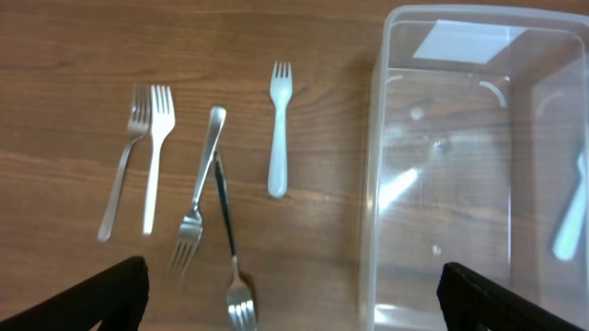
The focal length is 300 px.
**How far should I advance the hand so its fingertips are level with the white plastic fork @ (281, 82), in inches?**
11.1 in.

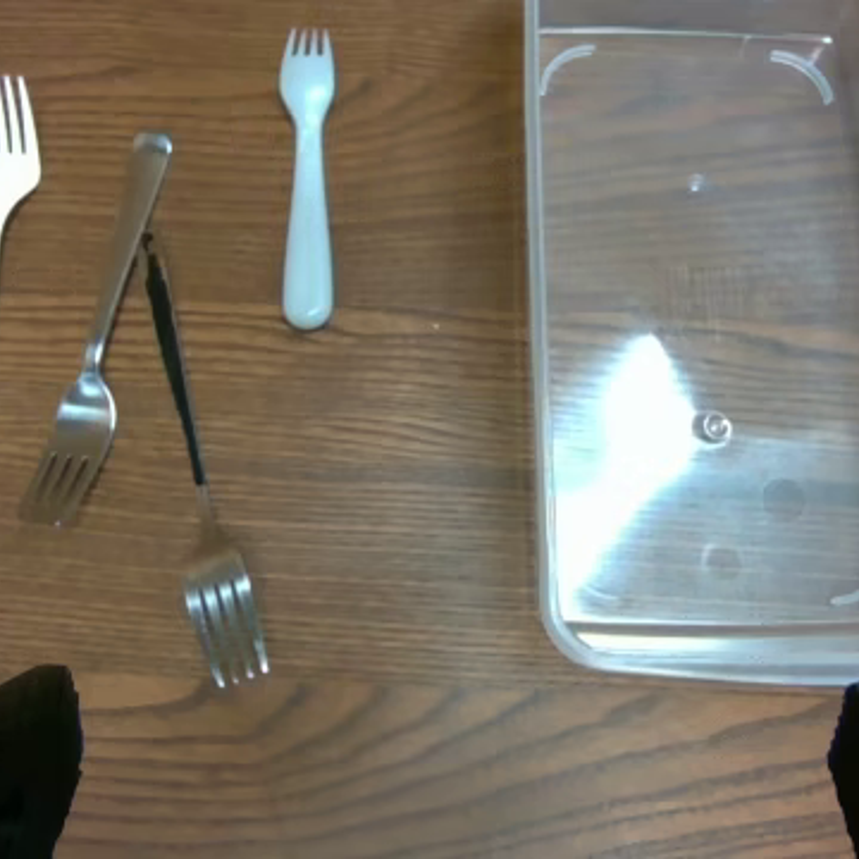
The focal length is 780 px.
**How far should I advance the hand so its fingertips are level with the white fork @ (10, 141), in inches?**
12.2 in.

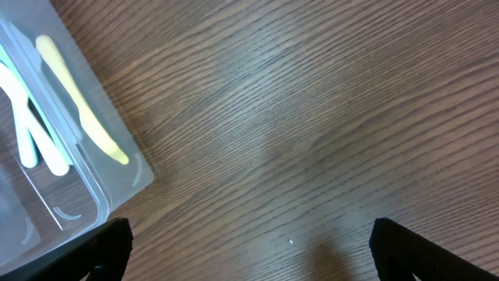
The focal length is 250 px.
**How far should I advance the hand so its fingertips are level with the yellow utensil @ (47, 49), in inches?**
9.2 in.

